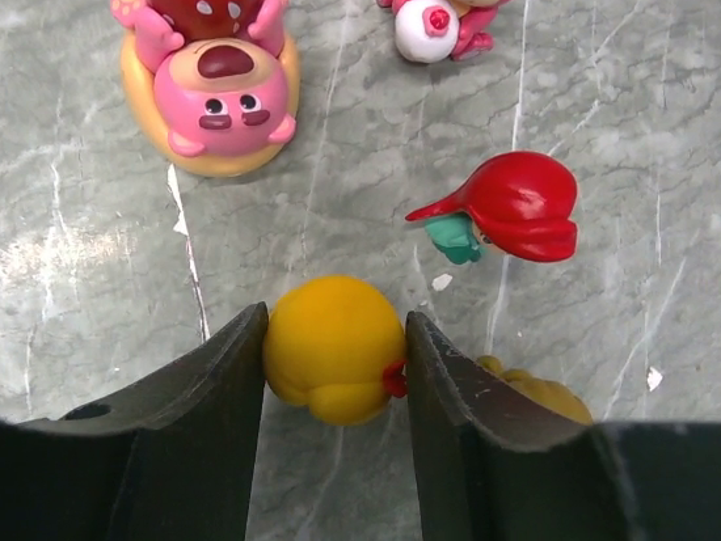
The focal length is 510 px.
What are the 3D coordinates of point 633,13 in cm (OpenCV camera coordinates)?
(12.4, -11.7, 22.9)

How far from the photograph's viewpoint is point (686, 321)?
0.225 m

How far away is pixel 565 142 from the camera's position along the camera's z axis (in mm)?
211

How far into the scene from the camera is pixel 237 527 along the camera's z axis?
0.113 meters

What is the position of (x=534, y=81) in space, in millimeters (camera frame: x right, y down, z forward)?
(71, -78, 209)

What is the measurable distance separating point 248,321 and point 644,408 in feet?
0.574

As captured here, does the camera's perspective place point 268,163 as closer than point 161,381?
No

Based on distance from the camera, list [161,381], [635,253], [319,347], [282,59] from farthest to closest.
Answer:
[635,253]
[282,59]
[319,347]
[161,381]

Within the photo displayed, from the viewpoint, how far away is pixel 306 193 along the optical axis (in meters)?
0.176

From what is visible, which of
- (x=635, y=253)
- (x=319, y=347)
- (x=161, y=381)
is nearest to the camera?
(x=161, y=381)

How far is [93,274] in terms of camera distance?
154 millimetres

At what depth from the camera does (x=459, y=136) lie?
196 millimetres

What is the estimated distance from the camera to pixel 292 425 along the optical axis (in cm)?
16.9

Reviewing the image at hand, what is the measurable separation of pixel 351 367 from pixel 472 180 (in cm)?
7.2

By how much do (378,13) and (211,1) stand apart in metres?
0.084

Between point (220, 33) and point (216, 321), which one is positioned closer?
point (220, 33)

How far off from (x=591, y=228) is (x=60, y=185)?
19.6 centimetres

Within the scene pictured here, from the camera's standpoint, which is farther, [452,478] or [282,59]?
[282,59]

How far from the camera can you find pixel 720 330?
23.0 centimetres

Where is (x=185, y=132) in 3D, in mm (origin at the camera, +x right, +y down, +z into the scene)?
(-48, -37, 138)

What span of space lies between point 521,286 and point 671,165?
3.90 inches

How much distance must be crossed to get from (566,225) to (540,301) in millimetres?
61

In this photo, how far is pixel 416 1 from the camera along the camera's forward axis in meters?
0.167
